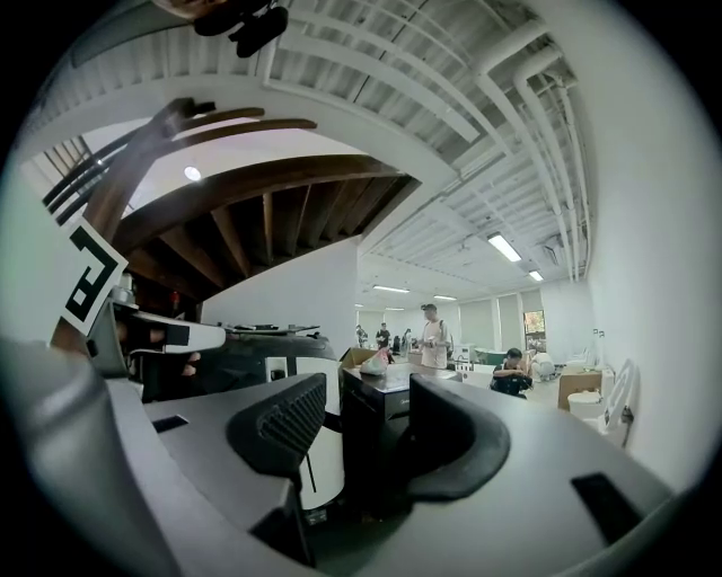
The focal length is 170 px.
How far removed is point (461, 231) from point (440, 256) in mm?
1309

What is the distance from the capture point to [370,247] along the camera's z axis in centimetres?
266.7

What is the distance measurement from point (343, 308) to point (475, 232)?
7.300ft

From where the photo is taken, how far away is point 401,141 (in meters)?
1.01

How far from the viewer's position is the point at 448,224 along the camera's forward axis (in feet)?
6.70

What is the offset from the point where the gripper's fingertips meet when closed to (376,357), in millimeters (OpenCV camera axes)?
(82, 399, 967)

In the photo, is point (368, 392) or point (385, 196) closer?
point (368, 392)

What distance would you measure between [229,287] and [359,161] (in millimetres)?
1798

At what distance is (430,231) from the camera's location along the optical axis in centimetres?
256.6

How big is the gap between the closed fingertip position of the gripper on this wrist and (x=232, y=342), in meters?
0.67

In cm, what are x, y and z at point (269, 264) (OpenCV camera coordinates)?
(-108.1, -28.0, 177.1)

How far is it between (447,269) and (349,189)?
3.58 meters

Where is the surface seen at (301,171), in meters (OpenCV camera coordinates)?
(-0.363, -0.677, 0.839)

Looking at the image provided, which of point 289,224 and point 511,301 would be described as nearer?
point 289,224

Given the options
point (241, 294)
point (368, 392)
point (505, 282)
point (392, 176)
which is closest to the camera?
point (368, 392)

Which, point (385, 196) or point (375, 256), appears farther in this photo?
point (375, 256)

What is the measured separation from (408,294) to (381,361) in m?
4.43

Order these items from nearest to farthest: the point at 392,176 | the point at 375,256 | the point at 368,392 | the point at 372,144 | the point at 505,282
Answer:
the point at 368,392, the point at 372,144, the point at 392,176, the point at 375,256, the point at 505,282

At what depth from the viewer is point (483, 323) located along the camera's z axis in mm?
5414

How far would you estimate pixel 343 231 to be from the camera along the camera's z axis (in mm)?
2290

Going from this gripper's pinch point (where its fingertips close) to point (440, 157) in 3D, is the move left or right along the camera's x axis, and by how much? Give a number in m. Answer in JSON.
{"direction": "right", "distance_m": 0.640}

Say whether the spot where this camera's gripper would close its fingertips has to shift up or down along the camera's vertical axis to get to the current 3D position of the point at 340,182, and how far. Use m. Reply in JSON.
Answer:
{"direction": "up", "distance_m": 0.838}

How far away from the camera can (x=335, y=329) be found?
87.22 inches

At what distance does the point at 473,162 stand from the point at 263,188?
1592 mm

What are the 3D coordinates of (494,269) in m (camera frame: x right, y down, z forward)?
(3.404, -0.503, 3.843)

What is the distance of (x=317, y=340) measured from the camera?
0.82 metres

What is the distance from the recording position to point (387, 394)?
69.4 cm
